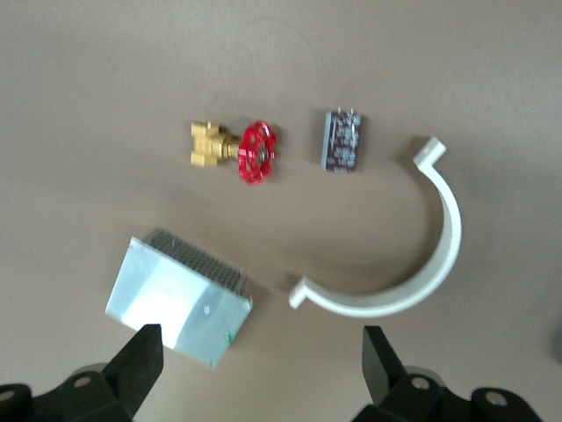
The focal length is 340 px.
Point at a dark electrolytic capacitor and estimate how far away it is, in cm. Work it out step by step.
Position in the image: (342, 127)
Endpoints: (338, 172), (344, 111)
Size in the image = √((344 − 338)² + (172 − 111)²) = 61 px
Real size ≈ 4.8 cm
Distance from the camera = focal length × real size / size in the image = 340 × 4.8 / 61 = 26.8 cm
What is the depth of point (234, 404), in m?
0.425
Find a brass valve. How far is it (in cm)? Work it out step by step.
Position in the image: (215, 145)
Endpoints: (215, 164), (216, 124)
Size in the image = √((216 − 215)² + (164 − 124)²) = 40 px
Real size ≈ 3.4 cm
Distance from the camera = focal length × real size / size in the image = 340 × 3.4 / 40 = 28.9 cm
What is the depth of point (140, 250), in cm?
31.8
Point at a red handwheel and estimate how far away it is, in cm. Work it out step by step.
Position in the image: (256, 153)
Endpoints: (253, 184), (260, 121)
Size in the image = √((260 − 253)² + (184 − 121)²) = 63 px
Real size ≈ 5.1 cm
Distance from the camera = focal length × real size / size in the image = 340 × 5.1 / 63 = 27.5 cm
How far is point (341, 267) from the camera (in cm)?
33.8
